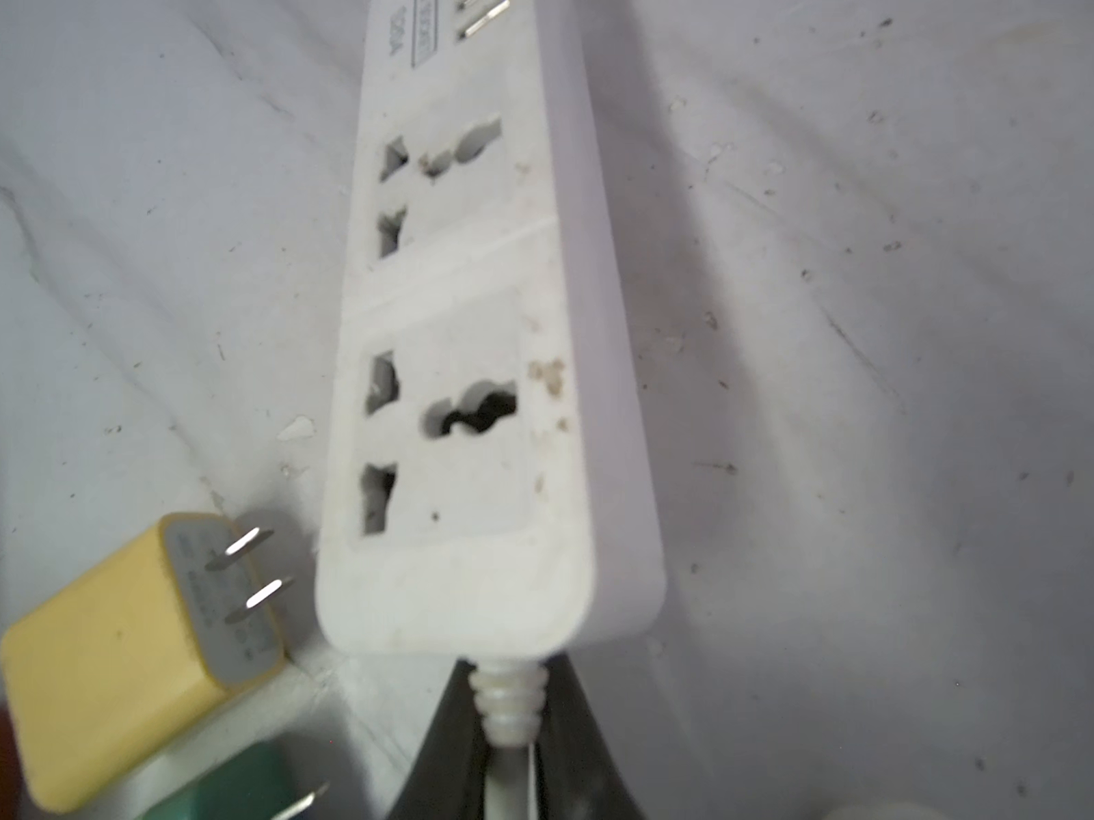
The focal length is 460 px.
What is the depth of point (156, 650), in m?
0.097
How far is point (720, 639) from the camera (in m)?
0.104
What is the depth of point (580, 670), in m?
0.107
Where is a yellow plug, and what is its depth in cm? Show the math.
Position in the image: (153, 639)
Edge pixels: (87, 572), (191, 724)
Size in the image = sqrt((191 - 87)^2 + (724 - 572)^2) = 184 px
True size ≈ 4.0 cm
Depth = focal length * true size / size in the image = 460 * 4.0 / 184 = 10.0 cm
